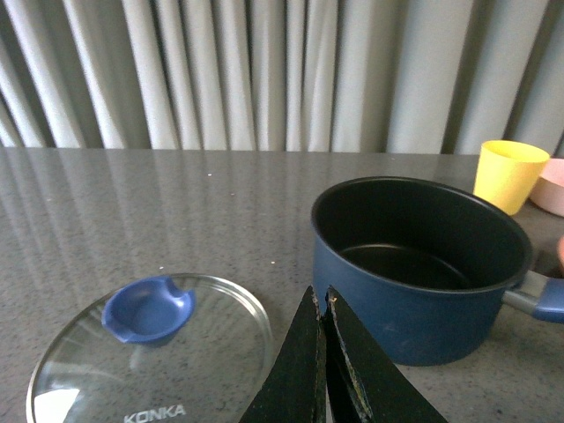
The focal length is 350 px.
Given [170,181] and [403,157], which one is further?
[403,157]

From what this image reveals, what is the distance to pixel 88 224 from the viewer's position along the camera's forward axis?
439mm

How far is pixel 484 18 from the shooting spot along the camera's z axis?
56.4 cm

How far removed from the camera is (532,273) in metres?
0.251

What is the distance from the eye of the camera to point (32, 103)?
0.633m

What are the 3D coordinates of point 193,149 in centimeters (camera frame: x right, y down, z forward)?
(-16.8, -12.8, 67.1)

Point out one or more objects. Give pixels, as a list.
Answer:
- glass lid (221, 335)

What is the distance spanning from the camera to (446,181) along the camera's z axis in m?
0.567

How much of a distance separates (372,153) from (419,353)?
18.47 inches

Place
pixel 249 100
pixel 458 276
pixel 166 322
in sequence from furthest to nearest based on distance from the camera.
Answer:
pixel 249 100 > pixel 458 276 > pixel 166 322

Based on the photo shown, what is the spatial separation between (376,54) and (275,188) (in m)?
0.288

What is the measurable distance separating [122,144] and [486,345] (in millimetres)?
651

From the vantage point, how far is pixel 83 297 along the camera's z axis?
325mm

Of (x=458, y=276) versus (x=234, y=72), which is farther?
(x=234, y=72)

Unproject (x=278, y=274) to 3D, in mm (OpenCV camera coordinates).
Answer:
(-3, 59, 359)

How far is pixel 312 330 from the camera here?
79mm

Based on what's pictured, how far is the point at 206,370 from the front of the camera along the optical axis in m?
0.259

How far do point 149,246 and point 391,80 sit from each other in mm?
506
